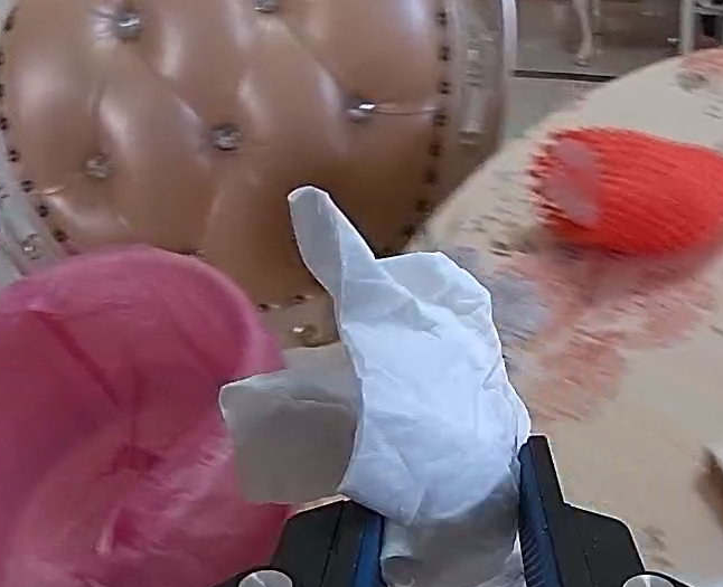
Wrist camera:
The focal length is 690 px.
What is the Euclidean distance between pixel [679, 365] and pixel [476, 491]? (in millimeters)
About 248 millimeters
Compare the depth of pixel [540, 281] and pixel [67, 117]. Which is farther?
Pixel [67, 117]
Say the depth of pixel [256, 266]. (in millimeters)
About 662 millimeters
Pixel [679, 365] or pixel [48, 119], farther from camera?
Pixel [48, 119]
Looking at this photo, is pixel [579, 285] or pixel [476, 491] farther from where the picture was taken?
Pixel [579, 285]
